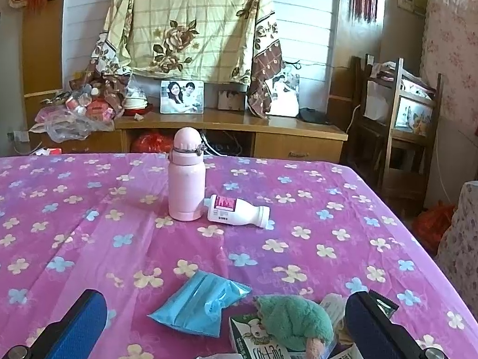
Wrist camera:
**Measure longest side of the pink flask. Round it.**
17 centimetres

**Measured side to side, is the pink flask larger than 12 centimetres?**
no

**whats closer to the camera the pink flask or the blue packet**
the blue packet

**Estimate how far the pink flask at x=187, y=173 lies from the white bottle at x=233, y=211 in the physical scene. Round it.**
10 centimetres

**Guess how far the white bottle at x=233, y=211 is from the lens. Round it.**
50 centimetres

